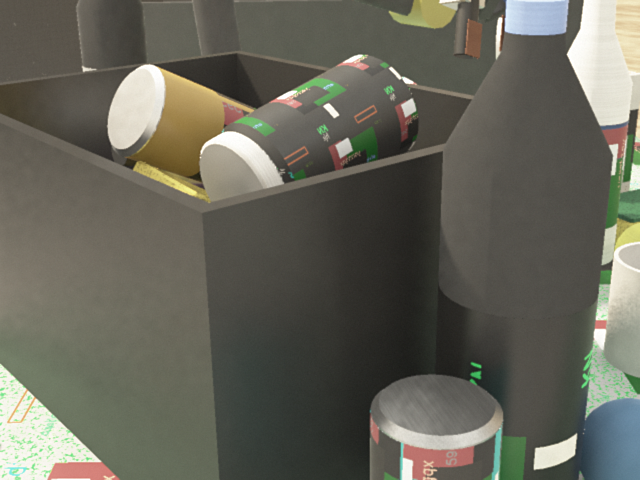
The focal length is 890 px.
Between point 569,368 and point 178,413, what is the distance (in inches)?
8.47

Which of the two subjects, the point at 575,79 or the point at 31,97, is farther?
the point at 31,97

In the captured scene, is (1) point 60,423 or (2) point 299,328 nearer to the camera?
(2) point 299,328

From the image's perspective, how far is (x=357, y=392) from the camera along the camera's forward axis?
0.528 m

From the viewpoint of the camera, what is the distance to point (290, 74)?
0.815 metres

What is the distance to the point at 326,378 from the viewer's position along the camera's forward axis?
50.7 centimetres

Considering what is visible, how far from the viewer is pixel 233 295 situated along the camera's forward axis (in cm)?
44.6

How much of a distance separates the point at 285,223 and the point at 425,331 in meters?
0.145

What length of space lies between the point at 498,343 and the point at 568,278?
50 mm

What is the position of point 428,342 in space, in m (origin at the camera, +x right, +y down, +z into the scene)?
(0.068, 0.065, 0.559)

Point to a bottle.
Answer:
(525, 244)

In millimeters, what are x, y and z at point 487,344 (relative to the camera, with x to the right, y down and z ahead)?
(89, 55, 469)

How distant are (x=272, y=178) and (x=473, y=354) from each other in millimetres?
160

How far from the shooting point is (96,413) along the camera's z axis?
0.594 m

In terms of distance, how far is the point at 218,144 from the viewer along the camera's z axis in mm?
546

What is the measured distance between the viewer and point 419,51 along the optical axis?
1.634 meters

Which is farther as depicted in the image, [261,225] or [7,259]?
[7,259]

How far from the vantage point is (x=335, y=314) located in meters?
0.498
